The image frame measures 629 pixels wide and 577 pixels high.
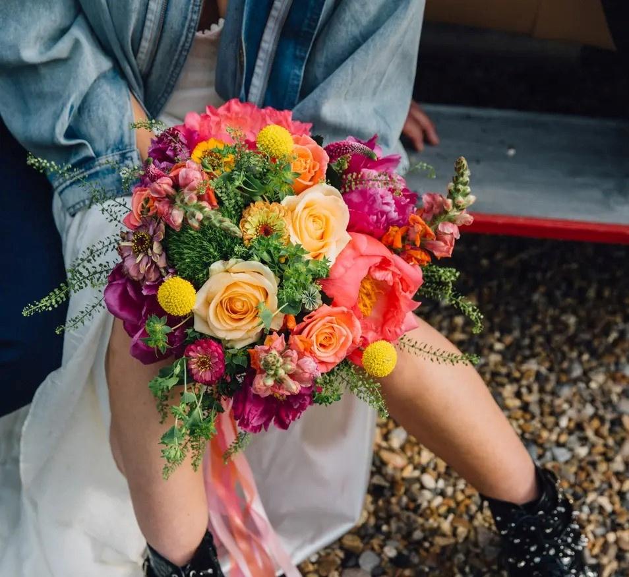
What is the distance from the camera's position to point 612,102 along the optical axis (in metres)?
2.16

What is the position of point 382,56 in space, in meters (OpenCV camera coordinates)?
(0.12, -0.40, 1.21)

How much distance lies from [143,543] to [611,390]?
1118mm

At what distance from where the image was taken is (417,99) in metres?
2.16

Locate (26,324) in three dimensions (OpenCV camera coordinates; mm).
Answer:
(-471, 59, 1156)

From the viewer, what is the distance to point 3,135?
132 cm

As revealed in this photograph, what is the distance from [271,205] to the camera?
81 cm

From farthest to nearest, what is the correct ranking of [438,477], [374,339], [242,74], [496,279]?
[496,279], [438,477], [242,74], [374,339]

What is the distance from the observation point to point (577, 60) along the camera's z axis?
7.20 ft

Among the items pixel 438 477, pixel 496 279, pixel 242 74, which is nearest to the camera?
pixel 242 74

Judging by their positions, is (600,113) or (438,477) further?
(600,113)

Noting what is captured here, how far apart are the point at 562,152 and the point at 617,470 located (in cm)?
73

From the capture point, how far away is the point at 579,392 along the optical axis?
169 cm

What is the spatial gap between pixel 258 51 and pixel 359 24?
0.58ft

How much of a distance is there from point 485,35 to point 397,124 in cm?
102

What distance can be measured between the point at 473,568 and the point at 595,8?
132cm

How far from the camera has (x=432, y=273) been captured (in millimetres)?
965

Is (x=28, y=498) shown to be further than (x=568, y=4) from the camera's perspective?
No

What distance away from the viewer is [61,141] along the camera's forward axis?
1179 mm

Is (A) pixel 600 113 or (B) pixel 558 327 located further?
(A) pixel 600 113

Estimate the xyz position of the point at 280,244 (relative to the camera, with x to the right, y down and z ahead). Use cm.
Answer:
(-4, -5, 79)

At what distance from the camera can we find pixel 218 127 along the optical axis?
0.92m

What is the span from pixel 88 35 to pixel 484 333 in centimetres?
113
